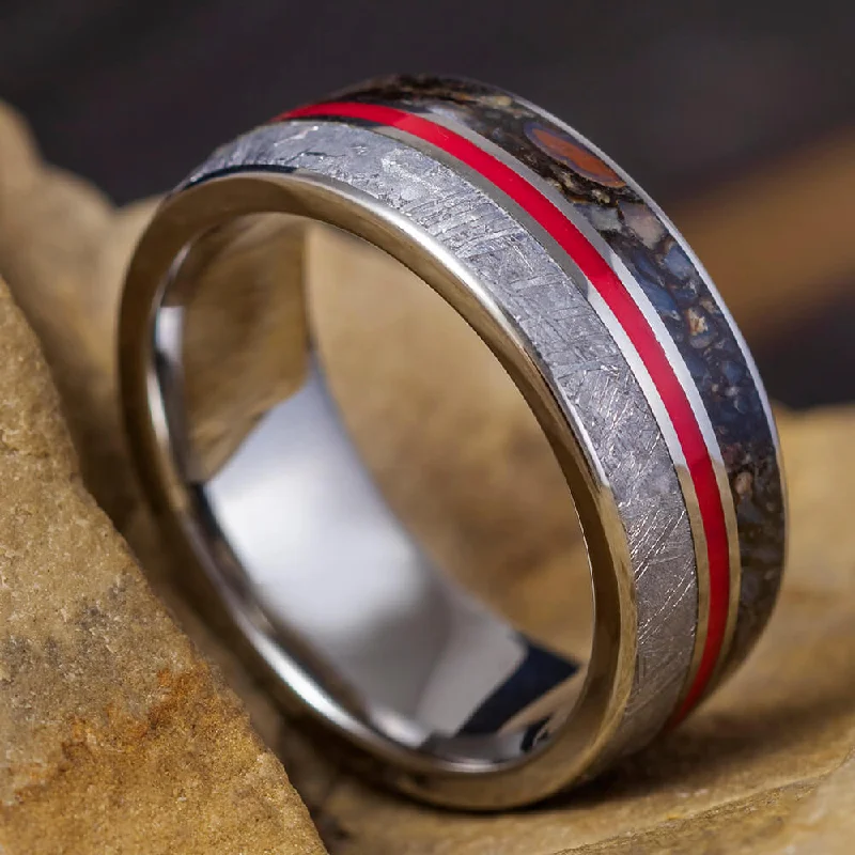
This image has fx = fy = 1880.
### Does the camera see the spot at pixel column 476, row 419 from a shorter distance than the ring? Answer yes or no.
No

### Does the camera see the mottled gray inlay from a shorter distance than the spot at pixel column 343, row 447? Answer yes or no.
Yes

### Would you say the red stripe sits under 7 centimeters away from the camera? Answer yes or no.
Yes

